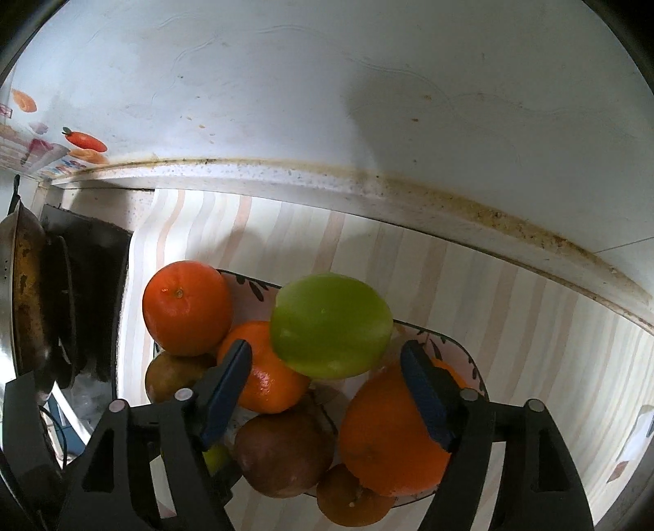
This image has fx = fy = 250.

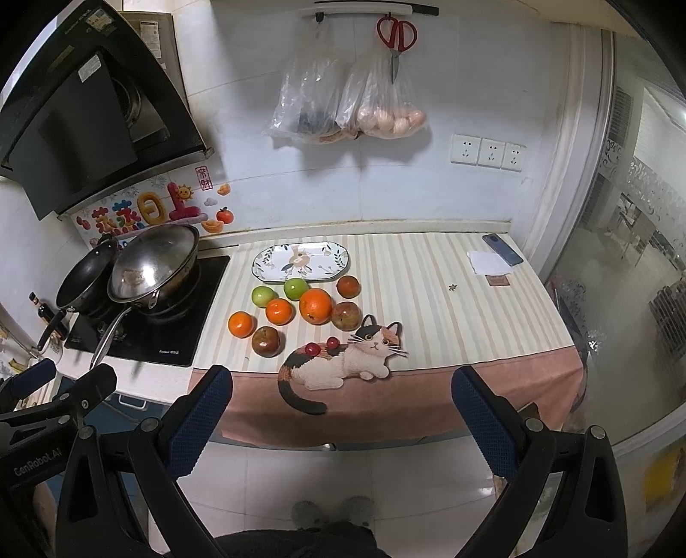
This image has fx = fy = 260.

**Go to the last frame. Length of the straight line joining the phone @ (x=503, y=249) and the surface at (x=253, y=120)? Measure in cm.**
85.7

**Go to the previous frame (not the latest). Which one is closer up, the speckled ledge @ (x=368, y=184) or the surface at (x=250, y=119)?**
surface at (x=250, y=119)

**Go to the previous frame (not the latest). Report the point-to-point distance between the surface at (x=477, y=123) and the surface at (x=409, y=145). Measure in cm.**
3.7

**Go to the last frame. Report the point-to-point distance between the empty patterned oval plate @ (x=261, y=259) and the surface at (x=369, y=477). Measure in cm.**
101.6

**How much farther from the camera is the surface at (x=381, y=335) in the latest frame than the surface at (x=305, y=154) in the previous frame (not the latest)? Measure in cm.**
45.1

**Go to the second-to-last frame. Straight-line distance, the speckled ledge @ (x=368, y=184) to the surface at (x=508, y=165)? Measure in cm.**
8.4

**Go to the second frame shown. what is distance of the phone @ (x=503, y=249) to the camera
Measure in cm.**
76.2

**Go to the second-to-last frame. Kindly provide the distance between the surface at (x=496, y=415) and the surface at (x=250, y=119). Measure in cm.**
16.8

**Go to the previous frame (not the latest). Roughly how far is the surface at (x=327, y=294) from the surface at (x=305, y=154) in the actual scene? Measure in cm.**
8.4

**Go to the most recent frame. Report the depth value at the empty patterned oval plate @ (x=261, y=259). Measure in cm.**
76.7

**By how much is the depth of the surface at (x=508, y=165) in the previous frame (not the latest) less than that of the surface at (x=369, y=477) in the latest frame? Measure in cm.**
89.1

